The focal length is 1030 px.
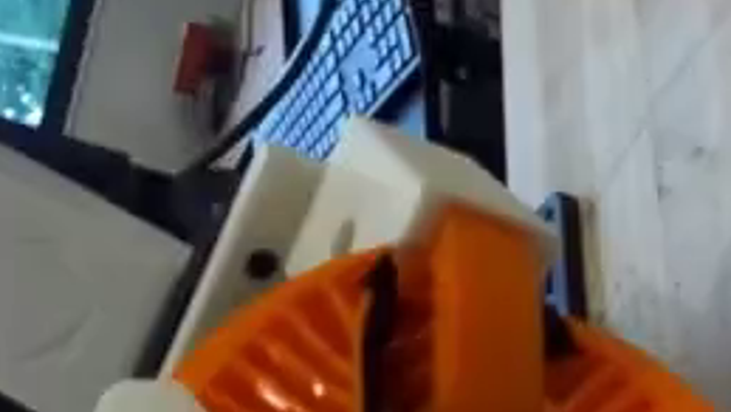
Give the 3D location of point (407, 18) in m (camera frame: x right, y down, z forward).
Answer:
(0.031, -0.133, 0.738)

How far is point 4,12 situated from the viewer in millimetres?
3132

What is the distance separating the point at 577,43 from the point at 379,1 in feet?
0.950

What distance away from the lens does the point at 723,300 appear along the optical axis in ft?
1.191

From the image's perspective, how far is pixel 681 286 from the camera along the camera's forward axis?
1.280 feet

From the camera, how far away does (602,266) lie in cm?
45.1

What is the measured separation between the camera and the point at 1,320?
0.261 m

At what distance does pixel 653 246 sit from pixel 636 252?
12 mm

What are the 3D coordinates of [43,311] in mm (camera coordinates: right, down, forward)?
(-79, 26, 259)

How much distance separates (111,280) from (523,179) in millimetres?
333

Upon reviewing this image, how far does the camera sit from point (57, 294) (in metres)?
0.258

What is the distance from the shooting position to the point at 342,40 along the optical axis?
34.16 inches

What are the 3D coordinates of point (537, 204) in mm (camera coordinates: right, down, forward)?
(88, -1, 525)

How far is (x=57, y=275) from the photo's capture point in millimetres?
257

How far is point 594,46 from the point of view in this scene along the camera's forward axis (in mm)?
509
